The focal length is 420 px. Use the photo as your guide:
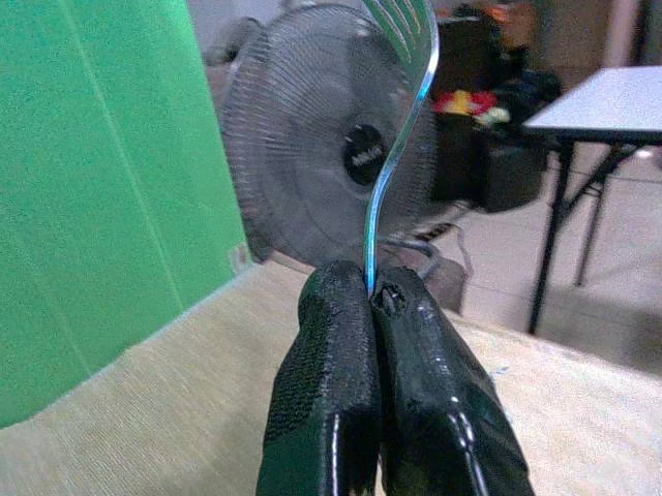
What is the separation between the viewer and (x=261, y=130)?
1.803ft

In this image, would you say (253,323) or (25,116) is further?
(253,323)

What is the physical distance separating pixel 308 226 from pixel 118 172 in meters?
0.362

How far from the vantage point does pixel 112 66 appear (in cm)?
28.1

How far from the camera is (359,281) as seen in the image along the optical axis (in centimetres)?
8.3

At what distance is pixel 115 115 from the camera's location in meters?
0.288

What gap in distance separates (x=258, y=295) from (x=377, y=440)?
336mm

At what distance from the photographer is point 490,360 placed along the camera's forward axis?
0.289 metres

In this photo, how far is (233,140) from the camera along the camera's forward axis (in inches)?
20.94

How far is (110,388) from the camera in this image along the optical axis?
30.7cm

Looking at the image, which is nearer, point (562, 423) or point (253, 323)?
point (562, 423)

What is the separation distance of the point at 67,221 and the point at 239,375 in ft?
0.512

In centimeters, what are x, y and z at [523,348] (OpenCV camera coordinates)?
(13.4, 7.1, 29.4)

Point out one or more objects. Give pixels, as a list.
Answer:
- shiny silver metal fork [404,131]

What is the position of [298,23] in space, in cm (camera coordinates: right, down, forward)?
(-4.8, -30.4, 56.7)

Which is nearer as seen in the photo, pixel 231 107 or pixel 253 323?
pixel 253 323

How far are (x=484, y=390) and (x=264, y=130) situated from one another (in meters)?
0.534

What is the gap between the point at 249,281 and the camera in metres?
0.408
